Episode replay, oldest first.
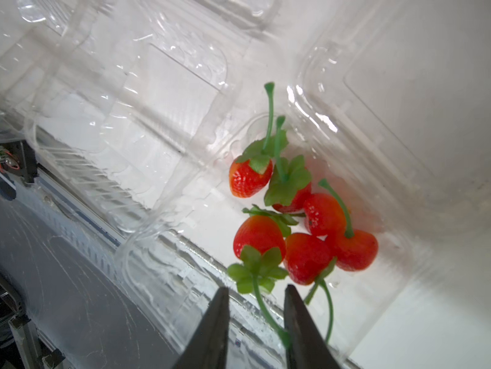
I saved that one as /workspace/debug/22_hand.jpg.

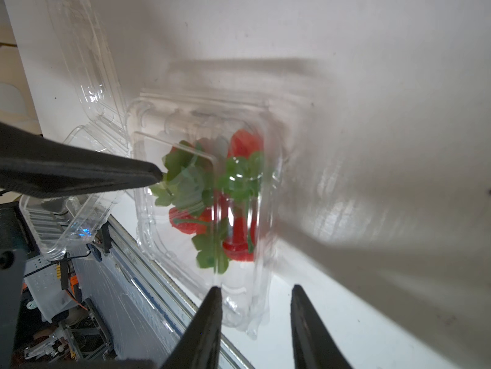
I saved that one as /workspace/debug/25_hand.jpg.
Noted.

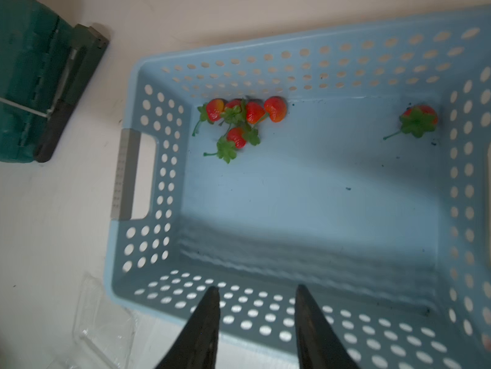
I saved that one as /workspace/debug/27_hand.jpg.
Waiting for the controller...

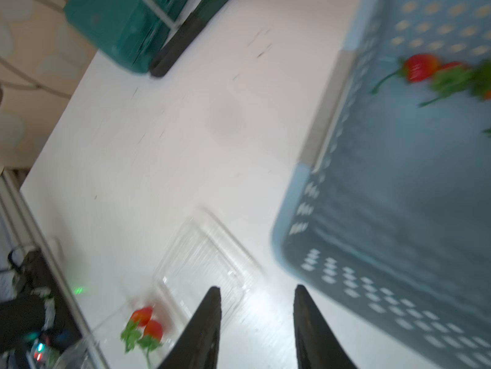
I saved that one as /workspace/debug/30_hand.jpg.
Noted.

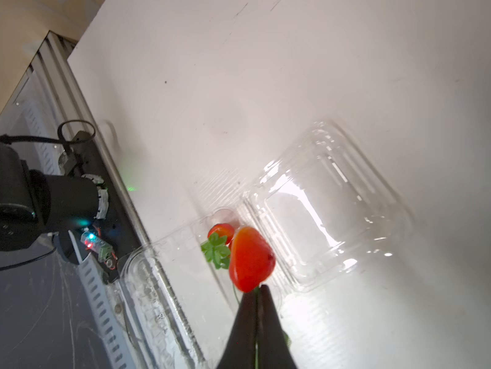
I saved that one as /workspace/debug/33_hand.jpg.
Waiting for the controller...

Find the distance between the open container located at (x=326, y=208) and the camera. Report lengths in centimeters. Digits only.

18.3

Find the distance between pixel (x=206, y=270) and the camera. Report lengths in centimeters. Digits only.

22.5

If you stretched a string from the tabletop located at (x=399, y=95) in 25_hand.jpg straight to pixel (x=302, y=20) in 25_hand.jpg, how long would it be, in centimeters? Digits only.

4.3

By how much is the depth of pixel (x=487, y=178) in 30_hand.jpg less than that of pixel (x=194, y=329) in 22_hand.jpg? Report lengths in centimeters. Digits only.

5.3

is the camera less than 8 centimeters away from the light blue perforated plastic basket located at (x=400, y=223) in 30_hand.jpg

no

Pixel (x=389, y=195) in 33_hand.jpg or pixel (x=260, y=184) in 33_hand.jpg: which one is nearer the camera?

pixel (x=389, y=195) in 33_hand.jpg

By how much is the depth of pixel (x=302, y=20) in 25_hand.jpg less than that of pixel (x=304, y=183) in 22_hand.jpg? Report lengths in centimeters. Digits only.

3.4

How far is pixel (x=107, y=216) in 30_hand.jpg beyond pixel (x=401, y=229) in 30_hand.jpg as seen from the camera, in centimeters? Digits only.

13.7

